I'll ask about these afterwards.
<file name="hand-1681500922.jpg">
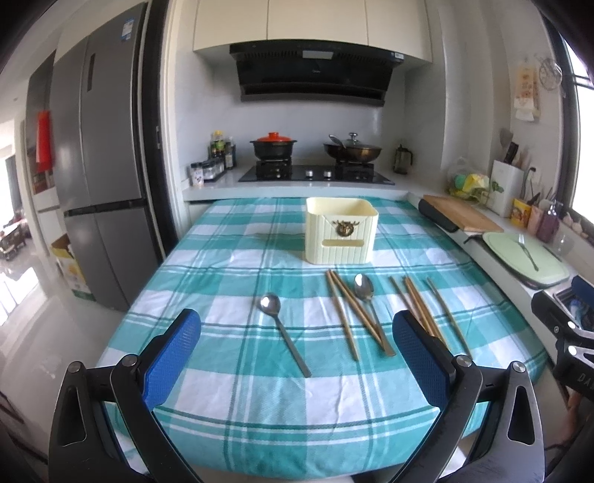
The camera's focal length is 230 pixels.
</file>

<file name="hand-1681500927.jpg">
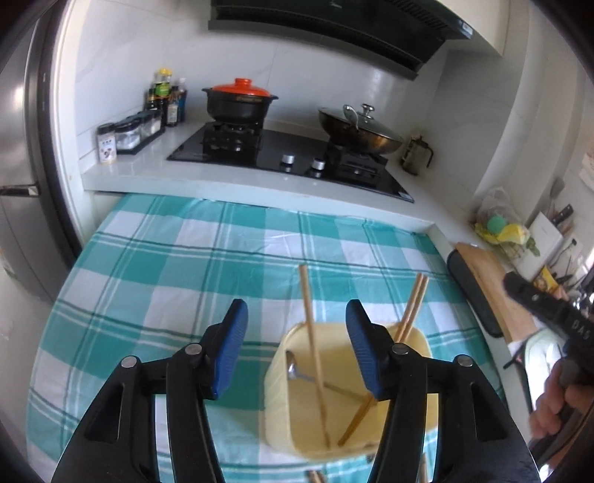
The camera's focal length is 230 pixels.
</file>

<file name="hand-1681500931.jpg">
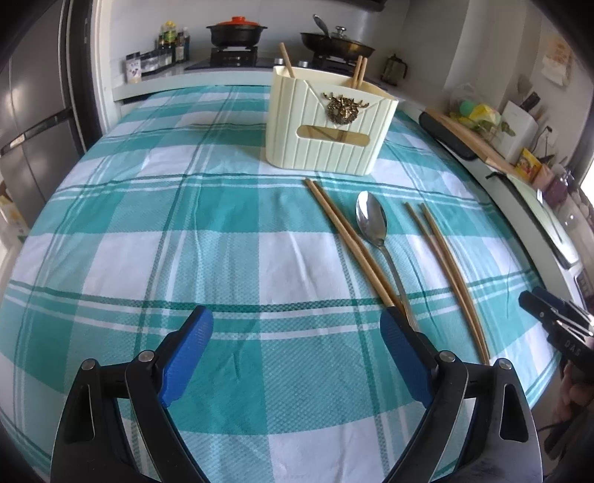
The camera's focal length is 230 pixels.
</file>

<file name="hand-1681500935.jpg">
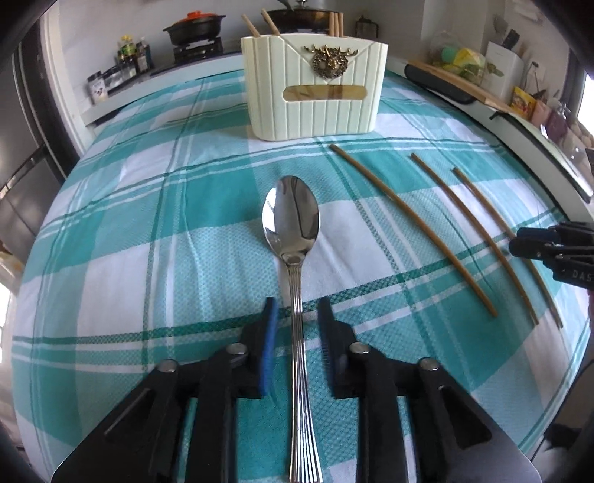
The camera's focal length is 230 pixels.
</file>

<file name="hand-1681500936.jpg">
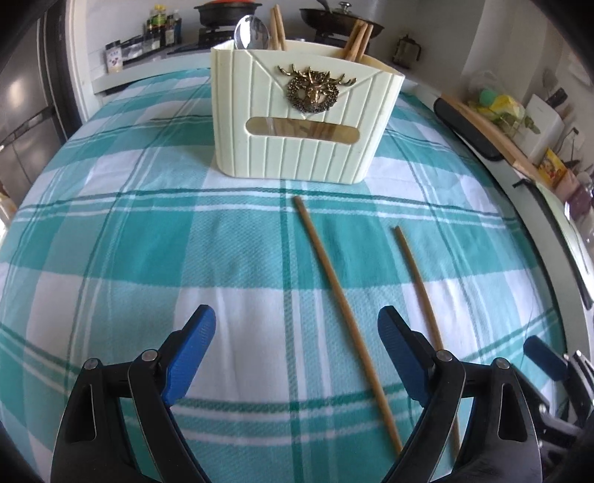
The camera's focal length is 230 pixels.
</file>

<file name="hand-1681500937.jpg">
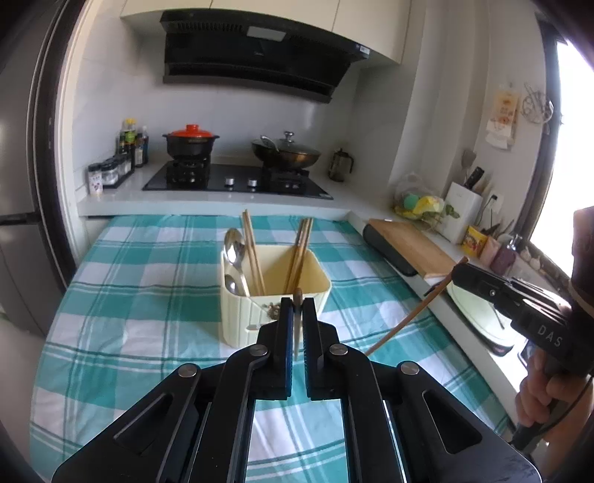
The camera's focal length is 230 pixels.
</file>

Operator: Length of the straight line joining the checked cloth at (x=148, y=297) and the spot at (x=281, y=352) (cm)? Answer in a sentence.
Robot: The distance is about 41.9 cm.
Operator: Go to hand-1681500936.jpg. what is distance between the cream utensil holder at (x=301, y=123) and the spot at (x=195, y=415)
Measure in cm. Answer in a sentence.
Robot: My estimate is 22.2 cm.
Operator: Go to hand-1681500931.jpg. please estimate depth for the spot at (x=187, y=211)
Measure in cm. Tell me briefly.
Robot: About 22.1 cm from the camera.
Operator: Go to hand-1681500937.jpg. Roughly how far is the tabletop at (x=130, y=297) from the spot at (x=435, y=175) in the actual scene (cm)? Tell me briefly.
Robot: About 118.1 cm apart.
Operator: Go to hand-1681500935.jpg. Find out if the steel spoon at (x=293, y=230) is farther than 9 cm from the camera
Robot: Yes
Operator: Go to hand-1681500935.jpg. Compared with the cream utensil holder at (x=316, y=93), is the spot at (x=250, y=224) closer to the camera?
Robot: Yes
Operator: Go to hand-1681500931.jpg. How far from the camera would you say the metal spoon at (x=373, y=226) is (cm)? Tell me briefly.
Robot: Somewhere near 23.2 cm.
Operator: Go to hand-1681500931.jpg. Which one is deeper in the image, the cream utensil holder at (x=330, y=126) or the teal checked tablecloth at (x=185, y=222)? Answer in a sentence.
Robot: That's the cream utensil holder.
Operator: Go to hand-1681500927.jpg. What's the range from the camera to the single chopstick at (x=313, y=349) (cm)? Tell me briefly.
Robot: About 19.7 cm.
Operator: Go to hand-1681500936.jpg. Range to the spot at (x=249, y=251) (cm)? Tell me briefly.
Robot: 16.9 cm from the camera.
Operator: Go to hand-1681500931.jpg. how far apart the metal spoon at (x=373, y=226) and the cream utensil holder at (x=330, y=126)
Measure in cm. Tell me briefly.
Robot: Roughly 13.2 cm.
